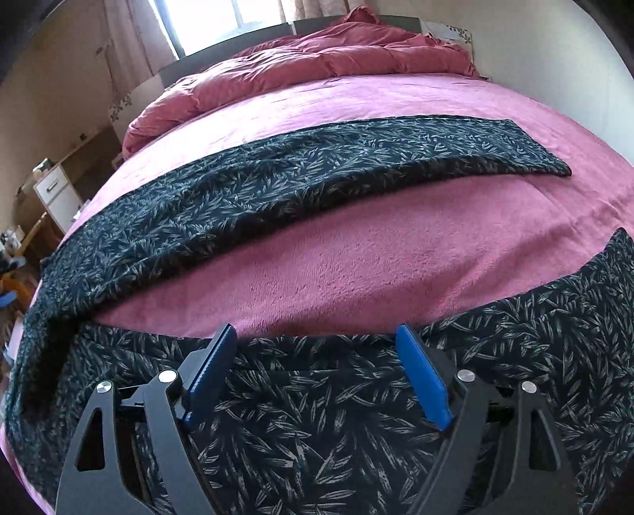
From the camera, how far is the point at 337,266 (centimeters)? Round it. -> ~14 centimeters
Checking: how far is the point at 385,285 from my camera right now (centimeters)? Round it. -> ~13 centimeters
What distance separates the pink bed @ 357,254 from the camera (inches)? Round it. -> ~6 inches
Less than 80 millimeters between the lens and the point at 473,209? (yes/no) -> no
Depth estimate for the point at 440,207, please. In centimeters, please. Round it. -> ~16 centimeters
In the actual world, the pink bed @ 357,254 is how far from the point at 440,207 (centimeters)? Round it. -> ~7 centimeters
